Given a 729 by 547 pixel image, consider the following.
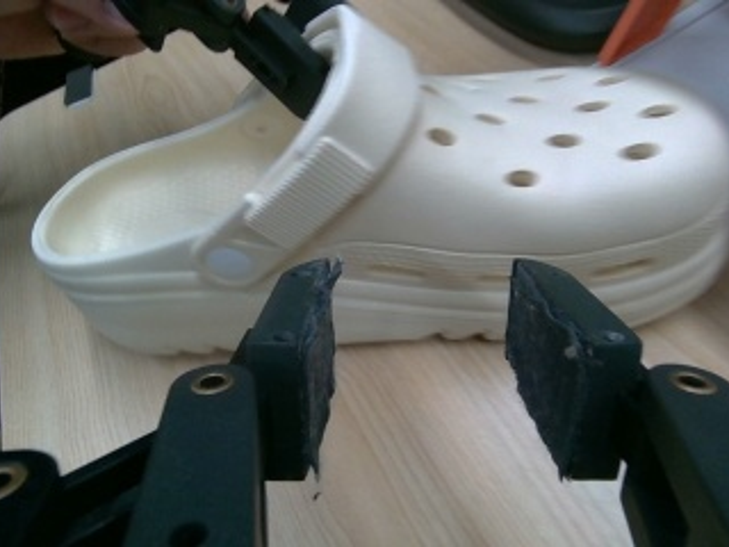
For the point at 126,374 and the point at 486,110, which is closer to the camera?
the point at 486,110

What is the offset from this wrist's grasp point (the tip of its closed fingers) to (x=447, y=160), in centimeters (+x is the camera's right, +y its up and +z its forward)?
(1.3, 4.2, 4.3)

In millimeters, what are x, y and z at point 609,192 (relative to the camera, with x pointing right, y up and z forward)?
(77, 25, 152)

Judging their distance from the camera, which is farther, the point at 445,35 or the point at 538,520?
the point at 445,35

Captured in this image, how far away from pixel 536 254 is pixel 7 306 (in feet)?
0.879

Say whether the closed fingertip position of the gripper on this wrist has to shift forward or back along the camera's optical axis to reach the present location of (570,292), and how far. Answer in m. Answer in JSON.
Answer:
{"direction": "back", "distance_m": 0.025}

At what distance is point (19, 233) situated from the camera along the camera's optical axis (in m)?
0.299

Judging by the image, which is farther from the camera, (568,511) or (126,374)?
(126,374)

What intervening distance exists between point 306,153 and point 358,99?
0.022m

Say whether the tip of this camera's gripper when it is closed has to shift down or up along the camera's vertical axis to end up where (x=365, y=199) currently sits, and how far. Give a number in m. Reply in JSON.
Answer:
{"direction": "up", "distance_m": 0.030}

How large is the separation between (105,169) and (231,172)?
0.052 m

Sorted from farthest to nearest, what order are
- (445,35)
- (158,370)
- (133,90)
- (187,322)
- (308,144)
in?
(133,90)
(445,35)
(158,370)
(187,322)
(308,144)

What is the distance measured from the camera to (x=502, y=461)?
0.541ft

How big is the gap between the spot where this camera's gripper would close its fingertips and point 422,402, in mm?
83

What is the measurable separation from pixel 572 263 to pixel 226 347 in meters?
0.139

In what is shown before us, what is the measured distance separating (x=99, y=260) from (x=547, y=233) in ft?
0.515

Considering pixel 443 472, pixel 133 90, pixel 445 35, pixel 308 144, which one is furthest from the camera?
pixel 133 90

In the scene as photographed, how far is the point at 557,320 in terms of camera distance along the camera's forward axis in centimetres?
8.0

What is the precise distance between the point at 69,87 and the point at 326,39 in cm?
30.2

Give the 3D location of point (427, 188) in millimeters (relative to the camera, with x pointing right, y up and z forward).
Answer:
(20, 27, 154)

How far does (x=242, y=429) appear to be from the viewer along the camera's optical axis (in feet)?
0.201

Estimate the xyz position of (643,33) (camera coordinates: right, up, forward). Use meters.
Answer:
(0.140, 0.121, 0.242)

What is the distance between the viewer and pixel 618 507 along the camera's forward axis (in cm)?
14.9

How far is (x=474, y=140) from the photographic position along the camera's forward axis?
0.163 meters

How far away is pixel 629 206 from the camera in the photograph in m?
0.153

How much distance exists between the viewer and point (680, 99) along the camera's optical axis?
172mm

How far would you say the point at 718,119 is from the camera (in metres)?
0.214
